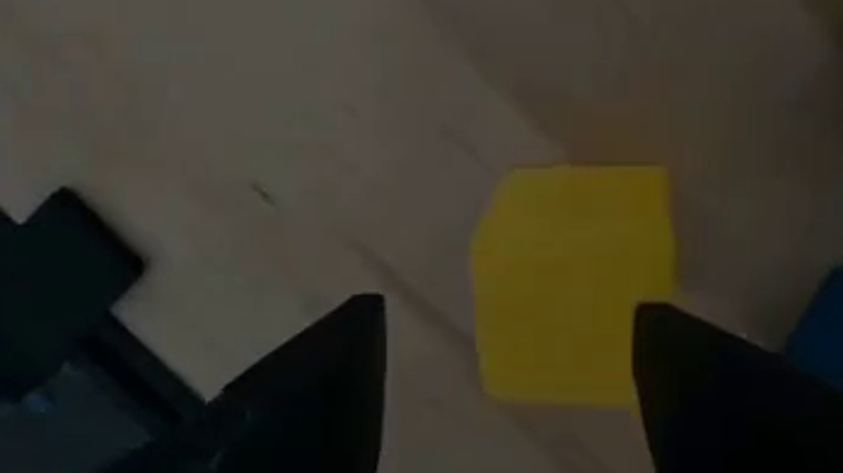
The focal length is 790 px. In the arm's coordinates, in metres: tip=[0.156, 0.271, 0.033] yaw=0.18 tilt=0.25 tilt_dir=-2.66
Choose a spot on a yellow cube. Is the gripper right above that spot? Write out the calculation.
Yellow cube: pixel (571, 278)
Where the gripper would land: (537, 274)
Gap right in the picture: about 0.005 m
Gap up in the picture: about 0.000 m
Picture right, in the arm's axes = (cos(yaw), sin(yaw)) = (cos(0.18), sin(0.18)) = (0.984, 0.179)
Picture up, in the arm's axes = (-sin(yaw), cos(yaw)) = (-0.179, 0.984)
Move = gap right * picture right + gap up * picture up = 0.005 * (0.984, 0.179) + 0.000 * (-0.179, 0.984) = (0.005, 0.001) m
Target = tip + move = (0.156, 0.271) + (0.005, 0.001) = (0.161, 0.272) m
Distance to move = sqrt(0.005^2 + 0.001^2) = 0.005 m
Lined up (within 0.02 m)? 0.005 < 0.02, so yes
